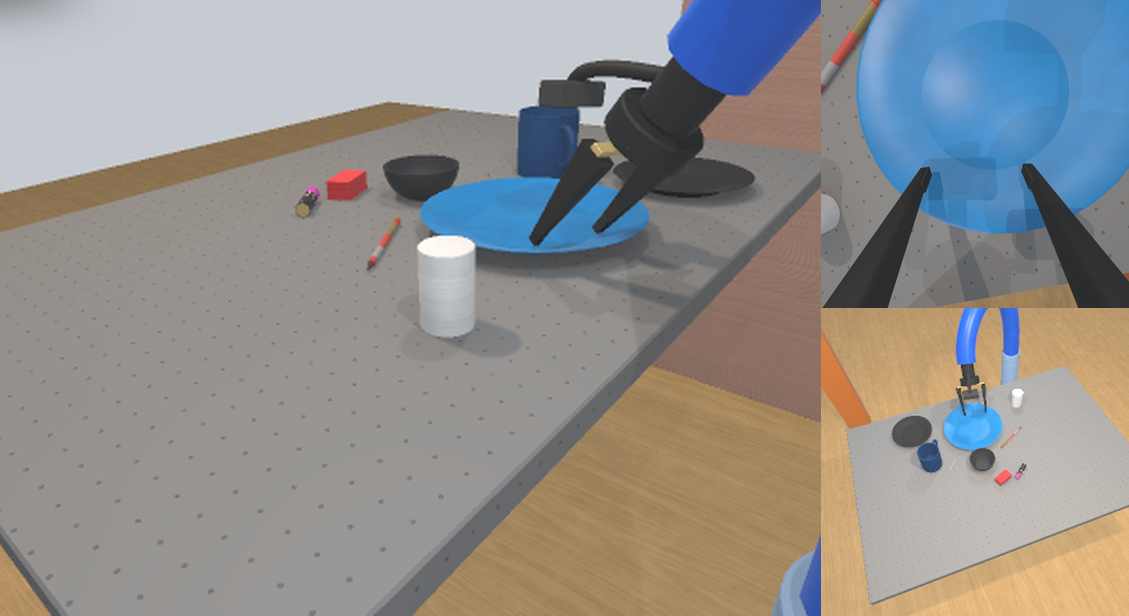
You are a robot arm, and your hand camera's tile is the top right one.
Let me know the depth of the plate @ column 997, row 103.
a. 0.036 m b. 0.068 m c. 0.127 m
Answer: c.
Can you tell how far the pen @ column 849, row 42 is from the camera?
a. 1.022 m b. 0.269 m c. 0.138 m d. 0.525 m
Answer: c.
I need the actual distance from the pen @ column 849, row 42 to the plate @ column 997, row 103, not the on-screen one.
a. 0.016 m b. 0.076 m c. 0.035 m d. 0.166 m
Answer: d.
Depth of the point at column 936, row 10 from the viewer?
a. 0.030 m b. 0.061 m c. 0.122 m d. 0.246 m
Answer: c.
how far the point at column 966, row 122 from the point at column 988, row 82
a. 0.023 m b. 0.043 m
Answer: b.
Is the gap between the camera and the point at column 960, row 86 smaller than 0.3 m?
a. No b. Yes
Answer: b.
